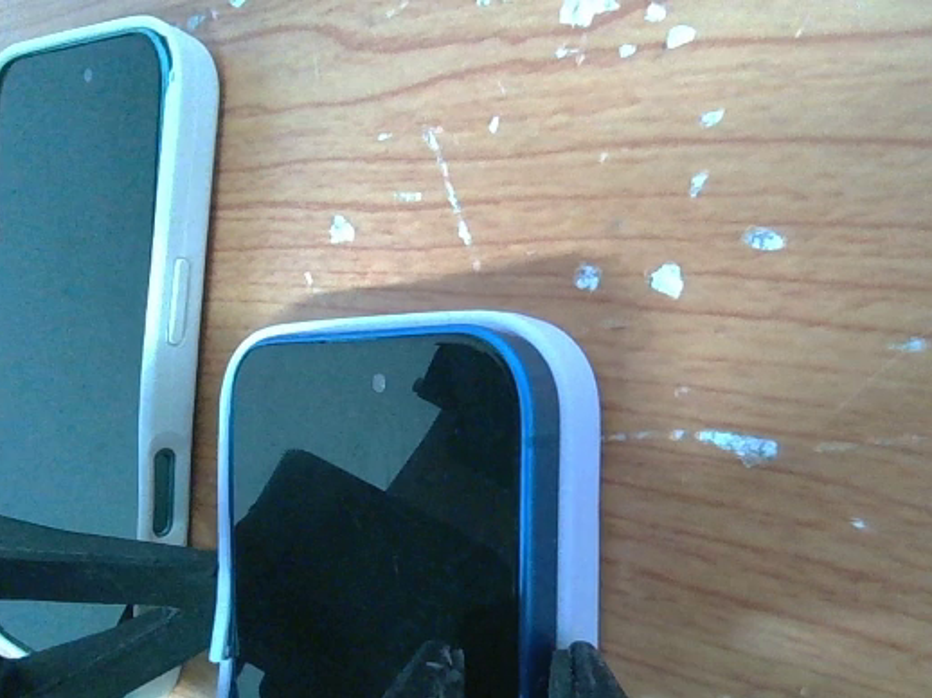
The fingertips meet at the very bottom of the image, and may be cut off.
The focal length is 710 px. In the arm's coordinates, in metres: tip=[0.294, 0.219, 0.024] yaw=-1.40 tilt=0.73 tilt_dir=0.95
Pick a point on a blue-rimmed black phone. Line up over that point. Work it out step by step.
Blue-rimmed black phone: pixel (375, 522)
Where the gripper would land: (510, 668)
Error right in the picture ~ -0.022 m
Error up in the picture ~ 0.019 m
Picture right, in the arm's axes = (cos(yaw), sin(yaw)) = (cos(-1.40), sin(-1.40)) = (0.170, -0.985)
Picture up, in the arm's axes = (-sin(yaw), cos(yaw)) = (0.985, 0.170)
Move = error right * picture right + error up * picture up = -0.022 * (0.170, -0.985) + 0.019 * (0.985, 0.170) = (0.015, 0.025) m
Target = tip + move = (0.294, 0.219) + (0.015, 0.025) = (0.309, 0.244) m
Distance to move = sqrt(0.015**2 + 0.025**2) = 0.029 m
Already lined up (within 0.02 m)? 0.029 >= 0.02, so no
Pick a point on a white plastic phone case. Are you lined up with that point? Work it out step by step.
White plastic phone case: pixel (576, 448)
Where the gripper would land: (510, 668)
Error right in the picture ~ 0.008 m
Error up in the picture ~ 0.030 m
Picture right, in the arm's axes = (cos(yaw), sin(yaw)) = (cos(-1.40), sin(-1.40)) = (0.170, -0.985)
Picture up, in the arm's axes = (-sin(yaw), cos(yaw)) = (0.985, 0.170)
Move = error right * picture right + error up * picture up = 0.008 * (0.170, -0.985) + 0.030 * (0.985, 0.170) = (0.031, -0.003) m
Target = tip + move = (0.294, 0.219) + (0.031, -0.003) = (0.325, 0.216) m
Distance to move = sqrt(0.031**2 + (-0.003)**2) = 0.031 m
Lined up (within 0.02 m)? 0.031 >= 0.02, so no
